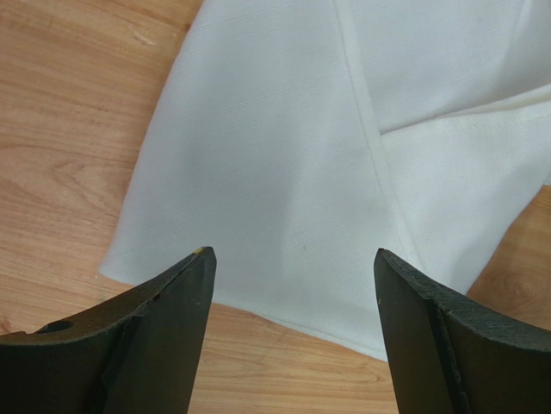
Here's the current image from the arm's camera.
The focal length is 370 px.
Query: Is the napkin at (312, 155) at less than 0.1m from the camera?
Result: No.
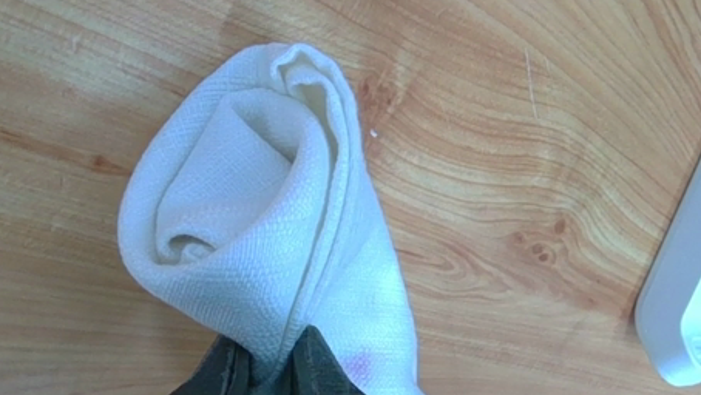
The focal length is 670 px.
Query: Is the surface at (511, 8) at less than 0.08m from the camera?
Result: No.
